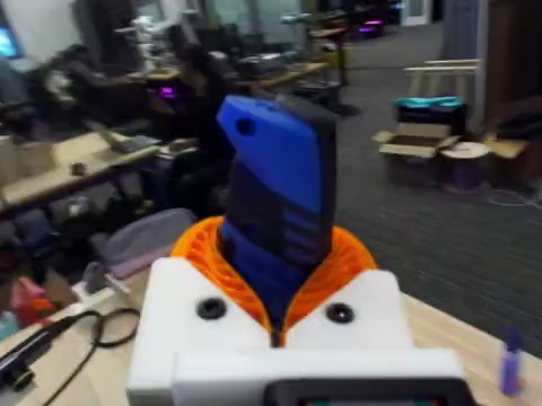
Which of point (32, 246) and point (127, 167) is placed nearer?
point (127, 167)

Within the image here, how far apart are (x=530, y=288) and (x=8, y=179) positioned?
2707 mm

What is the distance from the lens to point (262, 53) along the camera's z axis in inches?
126.68

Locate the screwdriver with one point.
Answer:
[277, 179]

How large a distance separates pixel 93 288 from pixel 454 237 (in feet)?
7.233

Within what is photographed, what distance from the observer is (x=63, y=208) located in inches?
106.30

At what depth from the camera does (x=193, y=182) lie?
6.811 ft

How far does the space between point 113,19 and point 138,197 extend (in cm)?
297.7

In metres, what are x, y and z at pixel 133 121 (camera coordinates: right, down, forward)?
(-1.331, -0.796, 3.979)

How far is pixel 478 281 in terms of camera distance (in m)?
2.200

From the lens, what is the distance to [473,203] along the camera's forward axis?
2897 mm

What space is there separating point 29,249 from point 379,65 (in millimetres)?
4992

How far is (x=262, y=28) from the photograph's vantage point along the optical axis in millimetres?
3974

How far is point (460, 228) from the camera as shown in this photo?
2.657 metres

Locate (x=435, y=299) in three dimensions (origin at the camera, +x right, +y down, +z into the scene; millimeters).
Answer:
(839, 494, 2127)

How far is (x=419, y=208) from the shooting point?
296.8 centimetres

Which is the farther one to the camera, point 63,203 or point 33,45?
point 33,45

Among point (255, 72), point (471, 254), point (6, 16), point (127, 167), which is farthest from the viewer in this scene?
point (6, 16)
